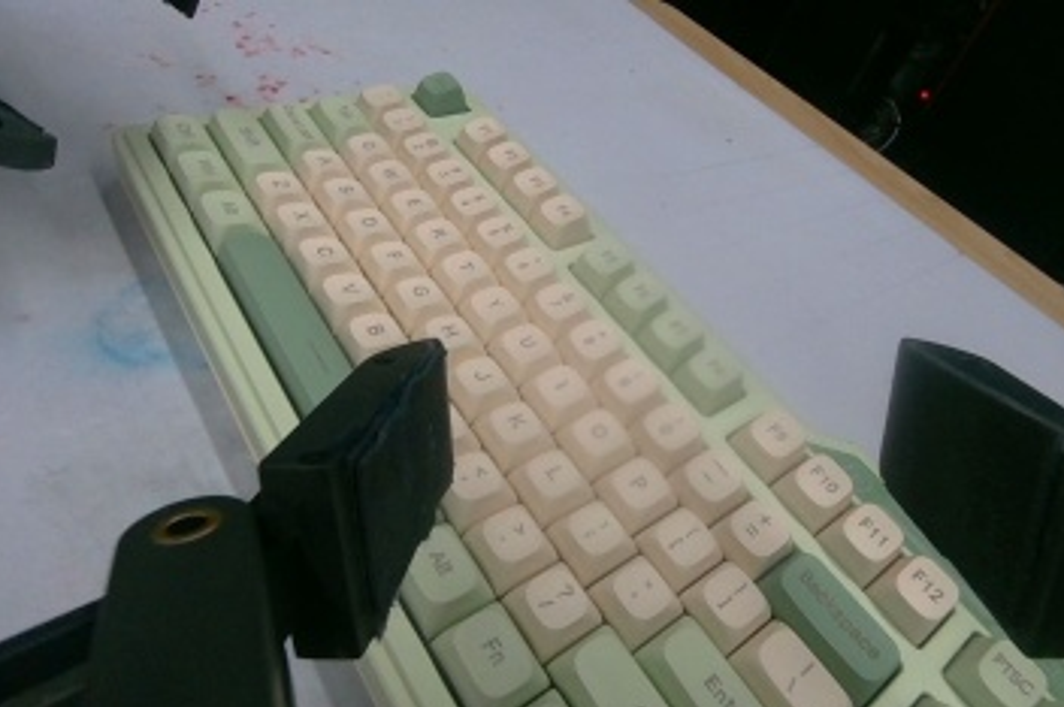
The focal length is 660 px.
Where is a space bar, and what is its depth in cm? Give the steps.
Position in the image: (306, 358)
Endpoints: (256, 332), (311, 301)
Size in pixels = sqrt((311 - 256)**2 + (332 - 301)**2) = 63 px
Physical size ~ 1.7 cm
Depth = focal length * physical size / size in pixels = 660 * 1.7 / 63 = 17.8 cm
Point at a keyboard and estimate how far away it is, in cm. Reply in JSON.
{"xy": [675, 569], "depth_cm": 16.6}
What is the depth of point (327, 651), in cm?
6.9
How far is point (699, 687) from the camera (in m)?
0.147
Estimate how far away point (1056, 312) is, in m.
0.406
